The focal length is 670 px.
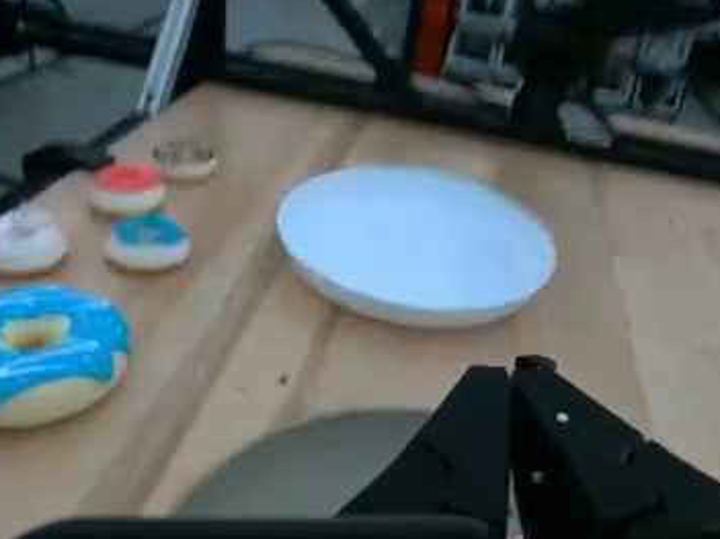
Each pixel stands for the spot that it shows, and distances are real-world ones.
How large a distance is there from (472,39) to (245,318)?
2.084m

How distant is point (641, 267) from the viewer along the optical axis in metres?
0.492

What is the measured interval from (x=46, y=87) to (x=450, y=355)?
285.7 centimetres

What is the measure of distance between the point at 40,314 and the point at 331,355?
14.2 centimetres

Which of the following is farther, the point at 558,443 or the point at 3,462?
the point at 3,462

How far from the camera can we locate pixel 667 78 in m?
1.991

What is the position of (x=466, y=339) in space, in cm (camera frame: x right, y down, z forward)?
(6.4, 4.2, 39.3)

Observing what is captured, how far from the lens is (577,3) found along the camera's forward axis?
1.591 feet

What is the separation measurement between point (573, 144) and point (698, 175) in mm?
136

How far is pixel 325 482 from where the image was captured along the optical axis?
0.942ft

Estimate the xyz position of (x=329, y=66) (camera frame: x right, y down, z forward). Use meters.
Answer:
(-0.033, -0.230, 0.763)

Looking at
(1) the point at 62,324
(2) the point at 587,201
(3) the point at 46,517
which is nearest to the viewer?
(3) the point at 46,517

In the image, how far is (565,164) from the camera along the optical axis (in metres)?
0.650

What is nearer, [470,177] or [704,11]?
[704,11]

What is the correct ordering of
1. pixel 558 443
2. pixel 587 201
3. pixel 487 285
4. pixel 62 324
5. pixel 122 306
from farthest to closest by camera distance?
pixel 587 201, pixel 487 285, pixel 122 306, pixel 62 324, pixel 558 443

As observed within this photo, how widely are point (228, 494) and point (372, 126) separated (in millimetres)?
465

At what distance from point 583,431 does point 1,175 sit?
7.809 ft

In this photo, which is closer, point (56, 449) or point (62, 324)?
point (56, 449)

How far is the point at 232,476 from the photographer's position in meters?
0.280

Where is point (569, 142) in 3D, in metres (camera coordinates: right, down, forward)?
(0.218, -0.132, 0.671)

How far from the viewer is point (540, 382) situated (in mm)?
89

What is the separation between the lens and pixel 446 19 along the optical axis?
2310mm

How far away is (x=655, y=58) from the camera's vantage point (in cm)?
197.9
